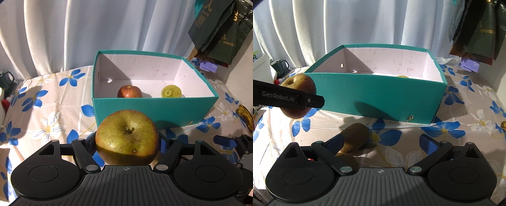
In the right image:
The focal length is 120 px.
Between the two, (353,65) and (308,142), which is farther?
(353,65)

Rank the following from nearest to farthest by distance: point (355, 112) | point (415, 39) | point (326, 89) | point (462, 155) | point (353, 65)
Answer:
point (462, 155)
point (326, 89)
point (355, 112)
point (353, 65)
point (415, 39)

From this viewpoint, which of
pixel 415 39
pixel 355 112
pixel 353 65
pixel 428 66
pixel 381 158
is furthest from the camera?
pixel 415 39

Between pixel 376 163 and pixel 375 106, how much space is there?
110mm

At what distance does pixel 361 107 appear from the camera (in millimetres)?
243

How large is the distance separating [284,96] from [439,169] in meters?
0.13

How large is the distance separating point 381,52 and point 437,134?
291 mm

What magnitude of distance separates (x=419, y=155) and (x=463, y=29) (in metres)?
0.37

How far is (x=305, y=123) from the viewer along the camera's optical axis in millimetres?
247

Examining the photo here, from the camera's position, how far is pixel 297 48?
16.96 inches

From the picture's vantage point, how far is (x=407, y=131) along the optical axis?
235 millimetres

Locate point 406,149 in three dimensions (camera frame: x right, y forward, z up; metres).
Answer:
(0.049, 0.207, -0.080)

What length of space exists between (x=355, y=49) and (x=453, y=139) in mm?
384

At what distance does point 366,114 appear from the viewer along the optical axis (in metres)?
0.26

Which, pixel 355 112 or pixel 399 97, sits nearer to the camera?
pixel 399 97

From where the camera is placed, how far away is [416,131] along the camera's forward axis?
23.4 cm

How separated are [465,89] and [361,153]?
1.315ft

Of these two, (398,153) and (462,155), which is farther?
(398,153)

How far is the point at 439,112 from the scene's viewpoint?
0.880 feet

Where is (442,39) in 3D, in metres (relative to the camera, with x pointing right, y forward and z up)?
(0.291, 0.439, 0.316)

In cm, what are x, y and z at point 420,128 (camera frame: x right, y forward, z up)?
(8.5, 23.8, -4.6)

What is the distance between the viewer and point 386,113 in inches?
9.59

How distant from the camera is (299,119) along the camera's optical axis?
256 millimetres
